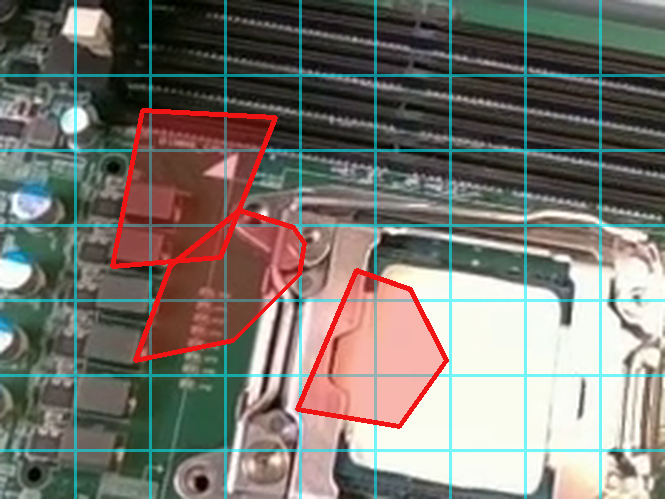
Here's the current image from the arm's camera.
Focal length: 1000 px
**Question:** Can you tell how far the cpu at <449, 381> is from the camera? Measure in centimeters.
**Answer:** 19.4 cm.

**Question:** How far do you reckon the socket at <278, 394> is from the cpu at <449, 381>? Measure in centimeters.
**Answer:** Around 3.4 cm.

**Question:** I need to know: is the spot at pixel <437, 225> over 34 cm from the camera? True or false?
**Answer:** False

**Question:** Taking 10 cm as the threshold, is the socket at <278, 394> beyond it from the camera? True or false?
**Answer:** True

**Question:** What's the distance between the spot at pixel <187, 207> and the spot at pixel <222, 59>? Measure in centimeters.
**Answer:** 3.6 cm or so.

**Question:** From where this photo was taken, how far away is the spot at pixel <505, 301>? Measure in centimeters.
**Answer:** Depth: 20.0 cm.

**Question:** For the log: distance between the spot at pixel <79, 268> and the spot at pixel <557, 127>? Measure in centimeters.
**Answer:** roughly 10.7 cm

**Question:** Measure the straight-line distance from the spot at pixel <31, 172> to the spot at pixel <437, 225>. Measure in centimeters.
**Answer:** ~8.8 cm

